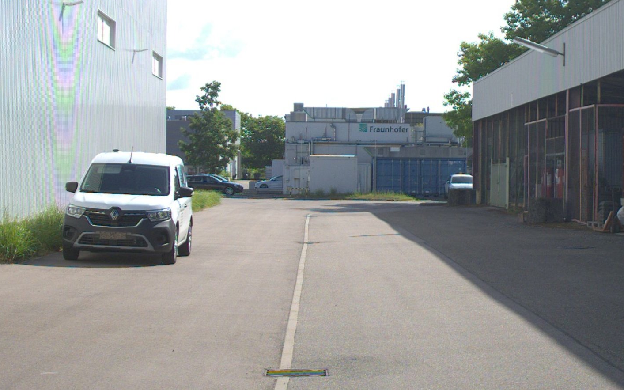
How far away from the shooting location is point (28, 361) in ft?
39.7

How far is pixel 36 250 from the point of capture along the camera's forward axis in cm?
2329

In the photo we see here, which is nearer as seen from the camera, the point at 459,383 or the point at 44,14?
the point at 459,383

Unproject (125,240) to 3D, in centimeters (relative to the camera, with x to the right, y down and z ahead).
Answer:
(-293, 71, 2373)

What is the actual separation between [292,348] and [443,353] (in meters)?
1.53

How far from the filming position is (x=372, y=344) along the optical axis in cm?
1400

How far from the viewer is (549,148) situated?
5197cm

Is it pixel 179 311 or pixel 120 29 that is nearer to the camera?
pixel 179 311

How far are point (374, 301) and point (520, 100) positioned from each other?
1573 inches

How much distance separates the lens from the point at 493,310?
54.8 feet

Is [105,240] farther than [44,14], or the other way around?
[44,14]

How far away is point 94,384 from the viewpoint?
36.1 ft

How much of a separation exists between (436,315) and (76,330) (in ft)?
13.5

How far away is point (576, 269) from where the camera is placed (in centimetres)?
2307

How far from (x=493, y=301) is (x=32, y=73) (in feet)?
67.3

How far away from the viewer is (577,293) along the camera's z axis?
18.9 m

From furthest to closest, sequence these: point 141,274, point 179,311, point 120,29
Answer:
point 120,29, point 141,274, point 179,311

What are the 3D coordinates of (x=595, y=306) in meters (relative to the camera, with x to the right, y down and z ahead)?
(3.16, 1.23, 16.82)

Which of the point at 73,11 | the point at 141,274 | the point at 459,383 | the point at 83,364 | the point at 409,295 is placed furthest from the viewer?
the point at 73,11

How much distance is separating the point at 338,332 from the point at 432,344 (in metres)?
1.54

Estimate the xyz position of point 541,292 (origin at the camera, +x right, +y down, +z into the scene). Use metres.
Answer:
(2.89, 1.21, 19.05)

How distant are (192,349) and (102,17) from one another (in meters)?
34.1

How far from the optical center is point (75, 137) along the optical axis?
42002mm
